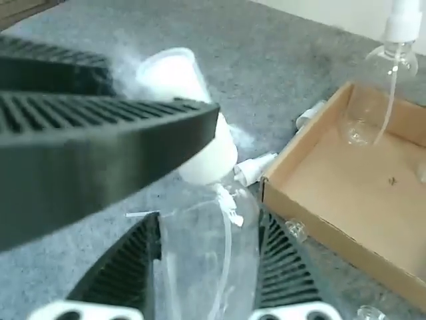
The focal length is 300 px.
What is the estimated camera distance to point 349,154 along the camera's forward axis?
0.302m

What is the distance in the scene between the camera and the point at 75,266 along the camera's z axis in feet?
0.837

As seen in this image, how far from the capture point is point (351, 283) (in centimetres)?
22.8

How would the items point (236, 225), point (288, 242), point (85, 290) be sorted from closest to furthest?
point (85, 290), point (288, 242), point (236, 225)

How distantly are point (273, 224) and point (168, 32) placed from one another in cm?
45.6

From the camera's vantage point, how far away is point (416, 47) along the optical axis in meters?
0.385

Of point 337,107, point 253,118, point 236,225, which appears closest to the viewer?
point 236,225

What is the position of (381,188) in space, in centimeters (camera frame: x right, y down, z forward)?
(14.6, 2.6, 27.4)

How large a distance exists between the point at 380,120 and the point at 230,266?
0.240 meters

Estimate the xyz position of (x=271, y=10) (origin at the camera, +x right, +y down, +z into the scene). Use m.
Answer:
(0.084, -0.249, 0.503)

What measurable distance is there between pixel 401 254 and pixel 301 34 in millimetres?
340

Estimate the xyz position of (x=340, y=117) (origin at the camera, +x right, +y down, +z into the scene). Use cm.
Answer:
(13.0, -4.6, 32.4)

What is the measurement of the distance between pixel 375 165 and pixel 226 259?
21.6cm

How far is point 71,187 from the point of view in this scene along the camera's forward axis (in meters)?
0.061

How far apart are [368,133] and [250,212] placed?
0.761 ft

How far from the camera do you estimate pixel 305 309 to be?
77 millimetres

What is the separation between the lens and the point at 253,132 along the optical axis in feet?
1.101

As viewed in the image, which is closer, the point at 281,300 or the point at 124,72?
the point at 281,300

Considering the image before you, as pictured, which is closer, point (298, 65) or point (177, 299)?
point (177, 299)

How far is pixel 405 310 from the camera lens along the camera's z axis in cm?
21.3

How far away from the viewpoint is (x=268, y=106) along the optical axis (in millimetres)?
359

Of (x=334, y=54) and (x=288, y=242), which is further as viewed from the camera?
(x=334, y=54)

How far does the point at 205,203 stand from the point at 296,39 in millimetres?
389
